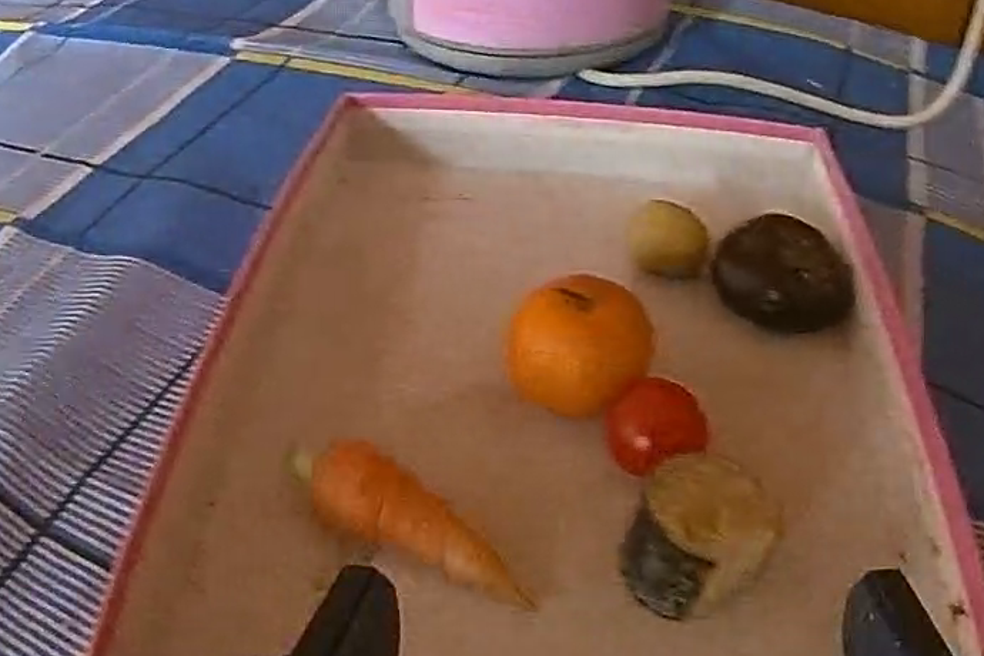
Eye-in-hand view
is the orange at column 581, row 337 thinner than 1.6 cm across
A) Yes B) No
B
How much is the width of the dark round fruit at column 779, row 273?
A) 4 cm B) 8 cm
A
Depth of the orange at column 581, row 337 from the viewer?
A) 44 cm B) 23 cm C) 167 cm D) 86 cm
B
